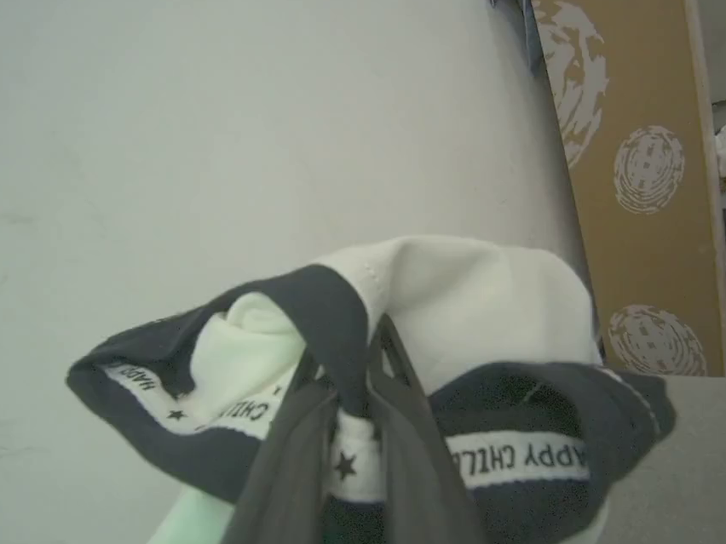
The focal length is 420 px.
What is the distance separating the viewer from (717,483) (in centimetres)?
38.6

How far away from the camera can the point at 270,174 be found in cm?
47.2

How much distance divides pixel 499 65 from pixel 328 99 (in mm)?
507

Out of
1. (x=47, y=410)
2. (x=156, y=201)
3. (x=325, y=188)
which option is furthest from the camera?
(x=325, y=188)

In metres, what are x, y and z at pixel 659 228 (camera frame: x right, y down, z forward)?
(0.620, -0.090, 0.860)

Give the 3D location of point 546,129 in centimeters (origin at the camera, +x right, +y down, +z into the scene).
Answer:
(44.5, -34.6, 100.7)

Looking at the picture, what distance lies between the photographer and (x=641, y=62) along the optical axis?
75.5 centimetres

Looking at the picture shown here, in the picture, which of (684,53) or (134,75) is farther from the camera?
(684,53)

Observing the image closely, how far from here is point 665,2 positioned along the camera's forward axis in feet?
2.273

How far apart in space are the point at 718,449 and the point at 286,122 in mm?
587

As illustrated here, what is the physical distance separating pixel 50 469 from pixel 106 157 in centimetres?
25.6

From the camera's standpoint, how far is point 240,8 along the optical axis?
0.451m

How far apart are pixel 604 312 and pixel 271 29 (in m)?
0.954

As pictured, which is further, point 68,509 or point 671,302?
point 671,302

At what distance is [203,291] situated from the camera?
1.356 ft

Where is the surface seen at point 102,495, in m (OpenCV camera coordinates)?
(-0.215, 0.185, 0.344)

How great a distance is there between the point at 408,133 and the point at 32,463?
0.584 meters

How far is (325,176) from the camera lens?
52.8 cm

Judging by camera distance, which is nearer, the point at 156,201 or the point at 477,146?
the point at 156,201

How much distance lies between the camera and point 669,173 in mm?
806

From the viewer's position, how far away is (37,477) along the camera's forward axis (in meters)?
0.314

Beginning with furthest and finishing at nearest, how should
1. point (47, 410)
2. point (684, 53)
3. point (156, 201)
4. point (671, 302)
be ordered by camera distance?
point (671, 302), point (684, 53), point (156, 201), point (47, 410)

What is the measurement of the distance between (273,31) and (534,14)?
2.079 ft
